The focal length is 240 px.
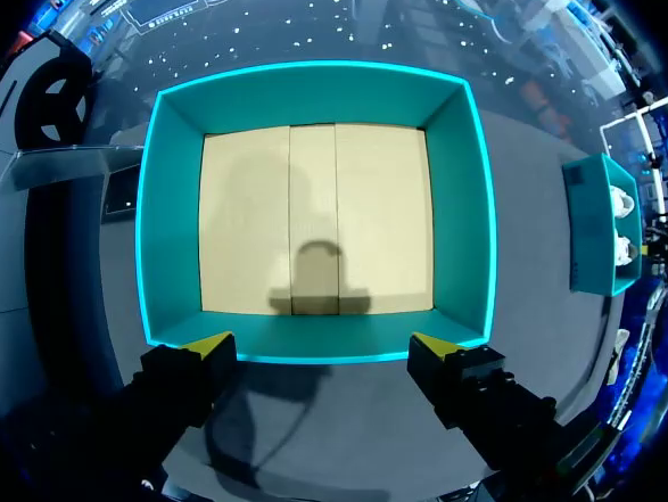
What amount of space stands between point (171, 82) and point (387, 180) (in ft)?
1.554

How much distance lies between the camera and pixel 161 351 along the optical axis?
66 millimetres

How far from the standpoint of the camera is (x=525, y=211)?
35.0 centimetres

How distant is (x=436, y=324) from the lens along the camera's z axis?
0.877 ft

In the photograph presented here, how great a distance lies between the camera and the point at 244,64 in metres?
0.320

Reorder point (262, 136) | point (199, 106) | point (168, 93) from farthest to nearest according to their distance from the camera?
1. point (262, 136)
2. point (199, 106)
3. point (168, 93)

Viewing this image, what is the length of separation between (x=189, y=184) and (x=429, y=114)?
0.360 m

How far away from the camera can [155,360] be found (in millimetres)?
60

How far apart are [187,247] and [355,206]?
0.246 m

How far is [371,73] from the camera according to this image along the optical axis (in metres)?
0.207

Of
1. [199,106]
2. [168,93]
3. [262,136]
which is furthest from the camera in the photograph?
[262,136]

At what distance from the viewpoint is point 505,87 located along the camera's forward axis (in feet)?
1.134

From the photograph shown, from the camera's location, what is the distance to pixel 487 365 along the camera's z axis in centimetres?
6.1

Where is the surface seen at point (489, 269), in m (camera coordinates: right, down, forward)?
(0.156, 0.018, 0.205)

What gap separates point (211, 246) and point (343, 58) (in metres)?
0.389

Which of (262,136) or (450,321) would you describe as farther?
(262,136)

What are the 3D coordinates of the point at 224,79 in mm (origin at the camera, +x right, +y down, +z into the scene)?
(-119, -188, 194)

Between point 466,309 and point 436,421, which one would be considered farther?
point 436,421

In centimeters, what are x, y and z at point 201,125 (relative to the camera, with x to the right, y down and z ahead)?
(-19.6, -18.7, 28.5)

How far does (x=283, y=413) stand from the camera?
0.337 metres

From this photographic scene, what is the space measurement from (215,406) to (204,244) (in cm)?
29.6

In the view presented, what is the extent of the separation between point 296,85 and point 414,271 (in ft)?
0.965

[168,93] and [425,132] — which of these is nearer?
[168,93]
